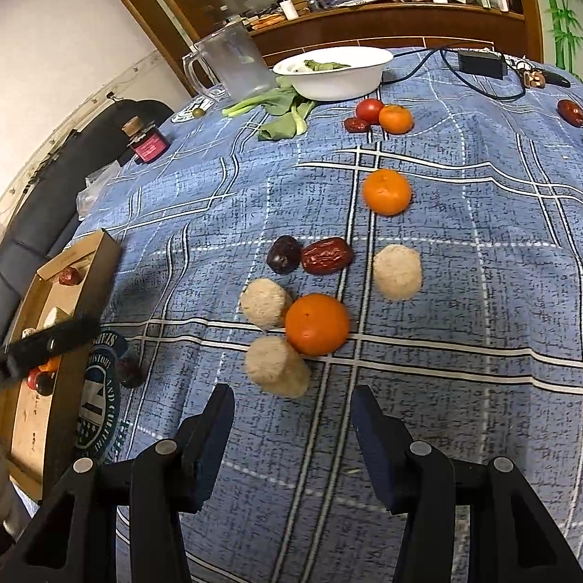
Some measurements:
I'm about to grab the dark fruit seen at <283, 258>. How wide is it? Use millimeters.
25 millimeters.
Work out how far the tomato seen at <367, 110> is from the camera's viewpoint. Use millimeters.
230 millimeters.
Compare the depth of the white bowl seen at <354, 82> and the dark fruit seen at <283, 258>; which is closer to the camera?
The dark fruit.
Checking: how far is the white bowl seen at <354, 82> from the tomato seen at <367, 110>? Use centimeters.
6.4 centimeters.
